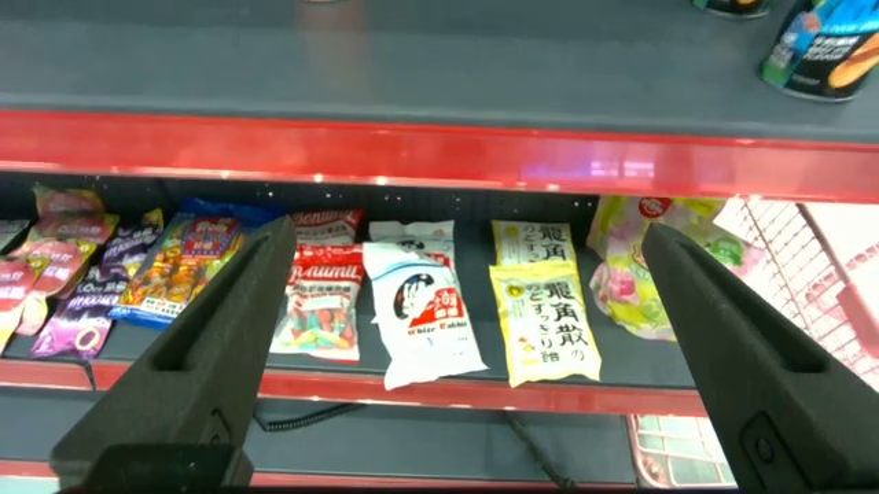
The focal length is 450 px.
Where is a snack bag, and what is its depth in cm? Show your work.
Position in the image: (422, 320)
Edge pixels: (409, 250), (435, 379)
Span in the image = sqrt((435 - 409)^2 + (379 - 250)^2) = 132 px
True span: about 16.6 cm
Distance = focal length * true span / span in the image = 450 * 16.6 / 132 = 56.6 cm
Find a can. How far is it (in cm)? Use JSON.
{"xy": [822, 59], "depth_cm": 28.5}
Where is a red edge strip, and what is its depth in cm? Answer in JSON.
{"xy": [289, 384], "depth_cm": 55.1}
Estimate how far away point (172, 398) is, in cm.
7.4
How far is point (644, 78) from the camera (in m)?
0.315
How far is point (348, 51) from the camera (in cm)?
33.2
